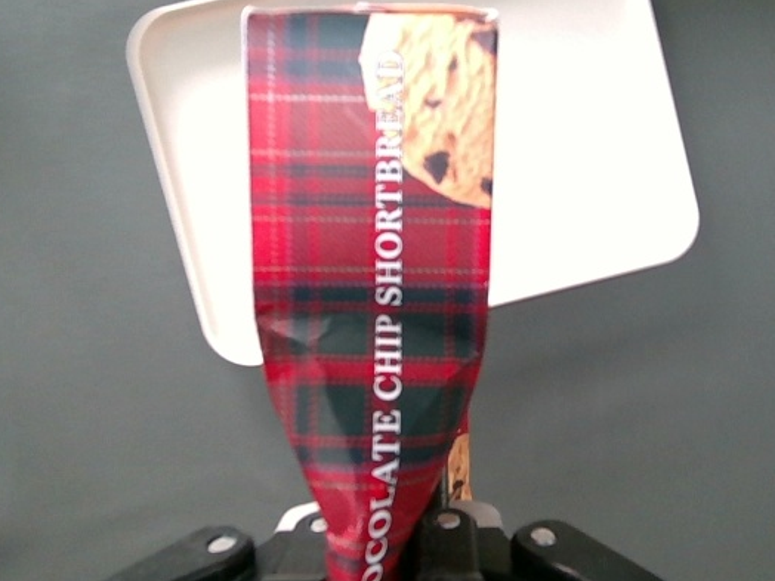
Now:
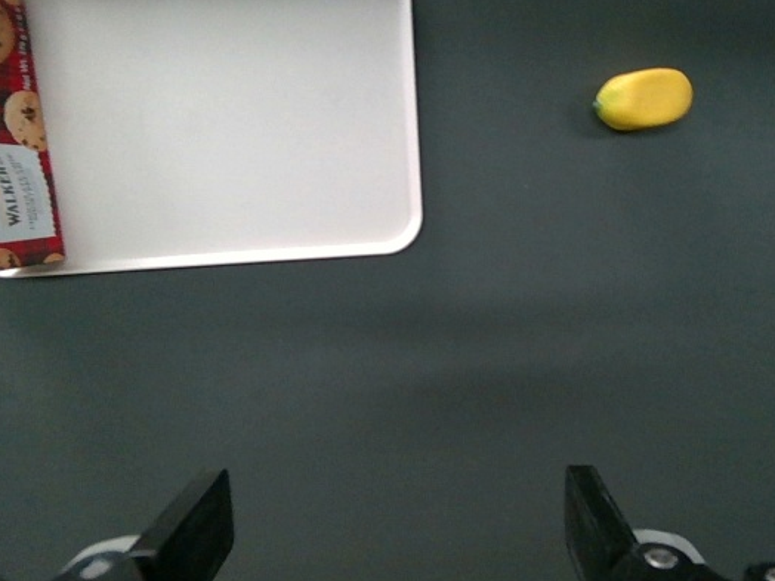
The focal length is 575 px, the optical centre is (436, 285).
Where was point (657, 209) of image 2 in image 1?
out of view
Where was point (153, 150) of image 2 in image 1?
hidden
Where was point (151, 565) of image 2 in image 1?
on the gripper
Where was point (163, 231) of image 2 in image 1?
hidden
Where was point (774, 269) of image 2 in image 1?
out of view
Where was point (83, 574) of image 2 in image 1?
on the gripper
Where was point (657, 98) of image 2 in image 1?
out of view
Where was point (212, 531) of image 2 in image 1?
on the gripper
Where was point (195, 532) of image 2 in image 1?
on the gripper
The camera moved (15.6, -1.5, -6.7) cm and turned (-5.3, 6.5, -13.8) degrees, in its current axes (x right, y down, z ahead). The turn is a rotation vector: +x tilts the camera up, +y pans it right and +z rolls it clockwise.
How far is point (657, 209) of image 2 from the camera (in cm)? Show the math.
Same point in image 1: out of view, so can't triangulate
Estimated depth ≈ 54.2 cm
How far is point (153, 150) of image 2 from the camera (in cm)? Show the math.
Same point in image 1: hidden, so can't triangulate
Estimated depth ≈ 47.5 cm
